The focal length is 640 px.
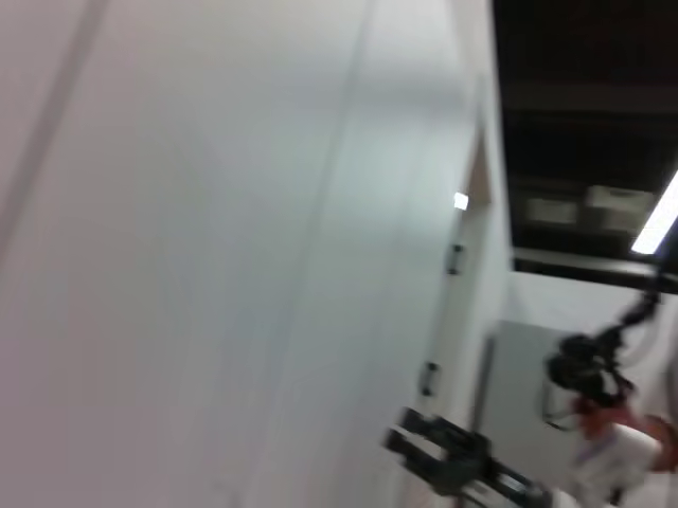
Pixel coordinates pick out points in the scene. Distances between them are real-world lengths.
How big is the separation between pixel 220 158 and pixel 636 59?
223.1 centimetres

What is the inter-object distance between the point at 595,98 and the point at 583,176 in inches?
14.31

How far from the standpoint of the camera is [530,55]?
89.11 inches

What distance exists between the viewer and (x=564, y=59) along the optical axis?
7.371 ft

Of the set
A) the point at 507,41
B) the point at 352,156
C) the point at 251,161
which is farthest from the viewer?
the point at 507,41

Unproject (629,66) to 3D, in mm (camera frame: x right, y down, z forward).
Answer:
(1007, -646, 2205)

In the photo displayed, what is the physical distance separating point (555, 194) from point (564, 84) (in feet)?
1.75

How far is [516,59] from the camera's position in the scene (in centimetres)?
228.5

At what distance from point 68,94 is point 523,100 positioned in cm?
237.9

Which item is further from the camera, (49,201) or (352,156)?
(352,156)

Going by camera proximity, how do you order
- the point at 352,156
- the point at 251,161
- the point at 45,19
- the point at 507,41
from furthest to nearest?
the point at 507,41 > the point at 352,156 > the point at 251,161 > the point at 45,19

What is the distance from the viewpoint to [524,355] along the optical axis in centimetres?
165.7

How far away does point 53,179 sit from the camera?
0.750ft

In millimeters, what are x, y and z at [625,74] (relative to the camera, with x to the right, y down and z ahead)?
(1005, -626, 2233)

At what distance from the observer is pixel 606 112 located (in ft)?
7.75

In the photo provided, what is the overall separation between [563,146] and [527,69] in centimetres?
37.8

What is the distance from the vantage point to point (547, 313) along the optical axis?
1819 millimetres

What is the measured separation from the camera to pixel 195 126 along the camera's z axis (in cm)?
29.9

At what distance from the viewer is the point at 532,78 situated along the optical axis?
7.654 ft

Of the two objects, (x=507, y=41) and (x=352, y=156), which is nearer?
(x=352, y=156)

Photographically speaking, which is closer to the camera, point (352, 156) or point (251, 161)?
point (251, 161)

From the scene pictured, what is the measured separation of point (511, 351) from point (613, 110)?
117.4cm

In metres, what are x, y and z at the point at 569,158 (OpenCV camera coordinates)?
(0.930, -0.387, 2.548)
